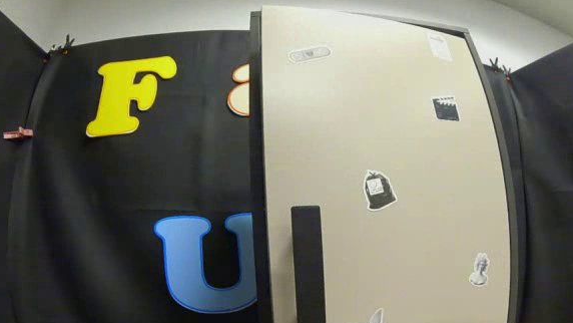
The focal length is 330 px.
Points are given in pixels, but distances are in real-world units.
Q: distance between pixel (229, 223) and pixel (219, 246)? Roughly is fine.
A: 0.08 m.
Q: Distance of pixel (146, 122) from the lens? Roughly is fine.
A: 0.90 m.
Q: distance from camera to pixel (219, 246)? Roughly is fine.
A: 0.82 m.
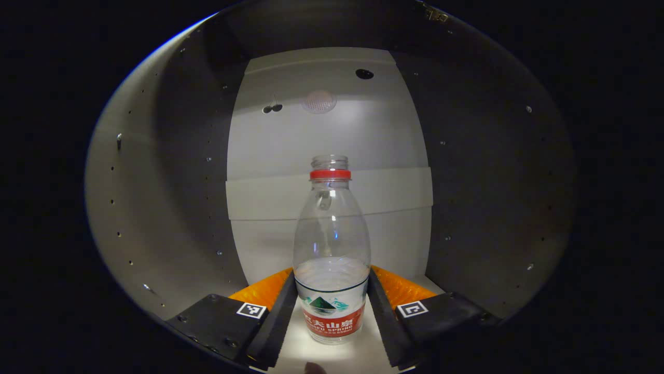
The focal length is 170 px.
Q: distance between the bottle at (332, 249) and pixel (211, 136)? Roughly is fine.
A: 0.25 m.
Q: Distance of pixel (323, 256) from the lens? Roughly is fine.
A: 0.10 m.
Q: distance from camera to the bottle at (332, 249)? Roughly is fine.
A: 0.10 m.
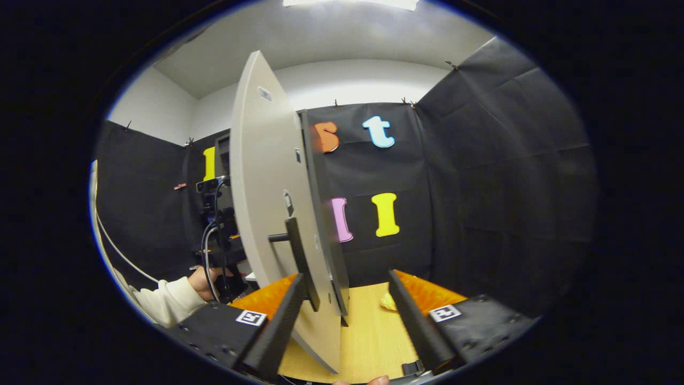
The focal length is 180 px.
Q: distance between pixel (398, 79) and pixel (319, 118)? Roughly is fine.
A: 0.87 m.
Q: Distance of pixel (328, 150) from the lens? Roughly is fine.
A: 0.94 m.
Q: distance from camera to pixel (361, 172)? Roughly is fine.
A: 0.94 m.
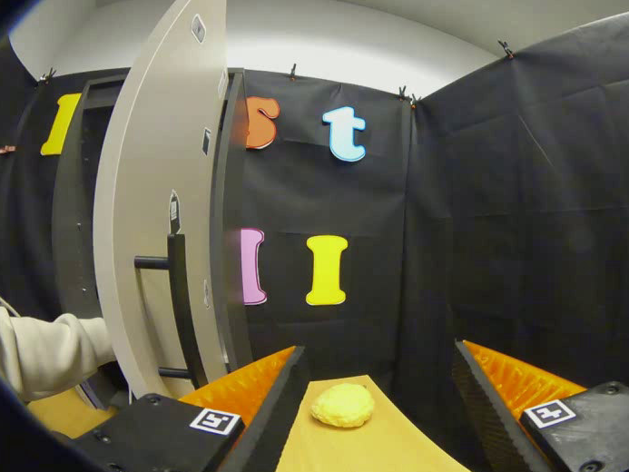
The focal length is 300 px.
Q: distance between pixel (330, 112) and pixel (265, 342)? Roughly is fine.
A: 0.96 m.
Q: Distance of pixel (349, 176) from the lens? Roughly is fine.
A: 0.99 m.
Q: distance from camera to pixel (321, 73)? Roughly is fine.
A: 1.04 m.
